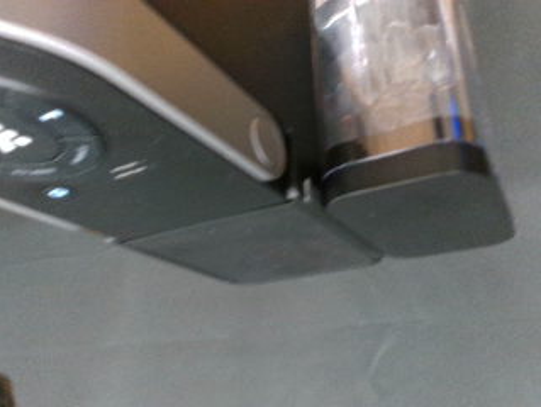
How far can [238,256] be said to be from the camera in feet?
1.029

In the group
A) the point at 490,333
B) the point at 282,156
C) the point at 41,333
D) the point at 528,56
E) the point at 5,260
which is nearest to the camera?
the point at 282,156

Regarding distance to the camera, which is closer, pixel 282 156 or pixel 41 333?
pixel 282 156

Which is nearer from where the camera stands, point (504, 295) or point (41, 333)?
point (504, 295)

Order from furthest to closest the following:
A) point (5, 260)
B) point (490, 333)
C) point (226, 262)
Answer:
point (5, 260) → point (490, 333) → point (226, 262)

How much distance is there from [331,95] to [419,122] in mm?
53

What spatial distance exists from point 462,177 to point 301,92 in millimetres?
91

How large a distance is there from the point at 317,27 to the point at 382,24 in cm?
4.2

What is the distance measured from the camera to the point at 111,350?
573 mm

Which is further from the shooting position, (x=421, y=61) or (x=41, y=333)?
(x=41, y=333)

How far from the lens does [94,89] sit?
15.5 cm

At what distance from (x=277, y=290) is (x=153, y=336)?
0.503 feet

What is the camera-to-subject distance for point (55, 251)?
69.3 cm

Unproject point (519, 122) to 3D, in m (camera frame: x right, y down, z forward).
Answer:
(0.204, -0.066, 0.424)

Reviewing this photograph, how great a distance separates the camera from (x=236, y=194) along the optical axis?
0.751ft

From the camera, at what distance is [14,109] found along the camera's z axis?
6.42 inches

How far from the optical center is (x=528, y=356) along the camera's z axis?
363 millimetres

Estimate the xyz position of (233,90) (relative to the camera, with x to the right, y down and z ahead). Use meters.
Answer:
(-0.015, -0.045, 0.206)

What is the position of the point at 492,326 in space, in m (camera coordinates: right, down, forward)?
(0.163, 0.090, 0.381)

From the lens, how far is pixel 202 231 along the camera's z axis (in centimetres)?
27.2

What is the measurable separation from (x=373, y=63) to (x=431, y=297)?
0.221m

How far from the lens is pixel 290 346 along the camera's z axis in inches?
18.08

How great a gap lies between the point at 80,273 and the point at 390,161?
518 mm
